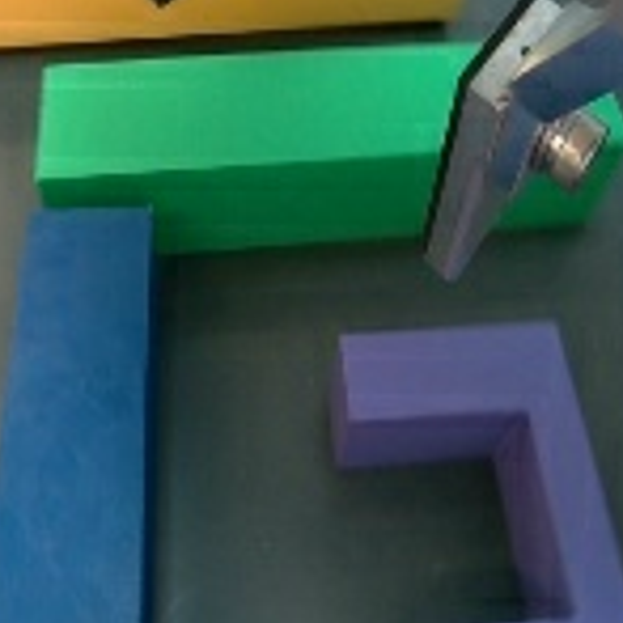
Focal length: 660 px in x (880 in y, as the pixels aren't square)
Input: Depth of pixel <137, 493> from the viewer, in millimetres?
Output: 165
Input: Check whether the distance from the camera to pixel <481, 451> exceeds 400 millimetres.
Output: no
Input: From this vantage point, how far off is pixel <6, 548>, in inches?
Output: 6
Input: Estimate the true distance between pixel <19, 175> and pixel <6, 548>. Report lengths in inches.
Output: 5
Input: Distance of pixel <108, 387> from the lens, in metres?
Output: 0.17
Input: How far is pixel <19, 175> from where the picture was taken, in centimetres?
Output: 24
